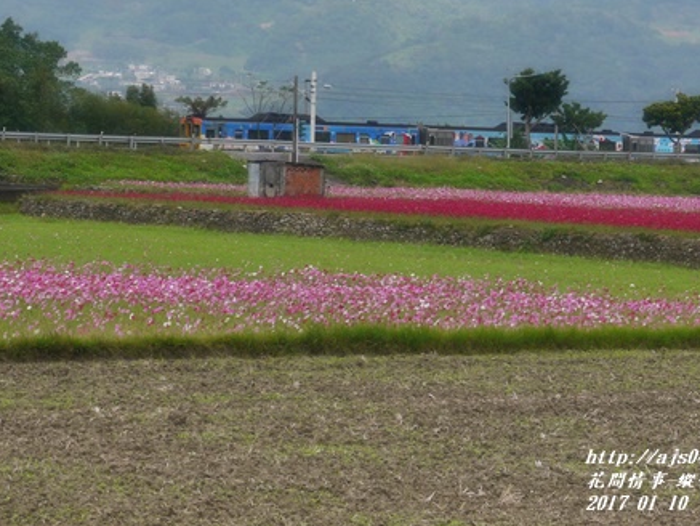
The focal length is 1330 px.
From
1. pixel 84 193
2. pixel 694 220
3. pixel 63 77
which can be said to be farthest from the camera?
pixel 63 77

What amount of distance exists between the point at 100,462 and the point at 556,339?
7.46 m

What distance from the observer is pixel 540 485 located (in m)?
8.83

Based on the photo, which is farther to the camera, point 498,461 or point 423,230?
point 423,230

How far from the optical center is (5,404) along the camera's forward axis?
11.3m

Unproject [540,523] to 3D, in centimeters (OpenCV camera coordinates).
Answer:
(114, 156, 798)

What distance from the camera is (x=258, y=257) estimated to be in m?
24.7

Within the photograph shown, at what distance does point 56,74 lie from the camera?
74.5m

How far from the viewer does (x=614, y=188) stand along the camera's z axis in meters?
57.8

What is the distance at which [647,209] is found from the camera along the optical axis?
36055 millimetres

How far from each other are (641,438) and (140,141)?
52585 millimetres

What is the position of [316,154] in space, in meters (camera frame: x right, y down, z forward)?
(-1.57, -5.05, 61.94)

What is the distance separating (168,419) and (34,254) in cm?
1383

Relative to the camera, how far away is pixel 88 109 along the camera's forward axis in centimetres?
6912

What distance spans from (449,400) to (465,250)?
52.8 feet

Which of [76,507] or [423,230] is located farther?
[423,230]

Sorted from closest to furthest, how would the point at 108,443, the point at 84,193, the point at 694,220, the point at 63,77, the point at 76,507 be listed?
the point at 76,507 < the point at 108,443 < the point at 694,220 < the point at 84,193 < the point at 63,77

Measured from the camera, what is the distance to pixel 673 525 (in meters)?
8.04

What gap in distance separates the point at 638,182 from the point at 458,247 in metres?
32.1

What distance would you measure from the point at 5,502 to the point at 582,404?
5.34 m

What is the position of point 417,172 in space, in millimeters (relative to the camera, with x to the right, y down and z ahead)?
(2979, -4004, 58601)

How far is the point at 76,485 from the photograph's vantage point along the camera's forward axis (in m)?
8.68

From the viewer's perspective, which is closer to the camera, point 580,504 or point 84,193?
point 580,504
